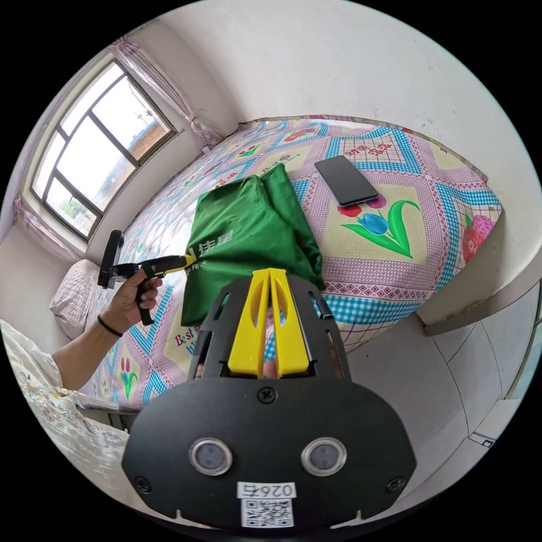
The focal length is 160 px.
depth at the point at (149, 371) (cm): 33.1
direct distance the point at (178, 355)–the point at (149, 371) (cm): 16.4
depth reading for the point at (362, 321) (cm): 22.6
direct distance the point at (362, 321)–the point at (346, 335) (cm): 3.5
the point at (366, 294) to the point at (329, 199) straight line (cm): 22.9
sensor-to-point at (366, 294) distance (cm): 23.2
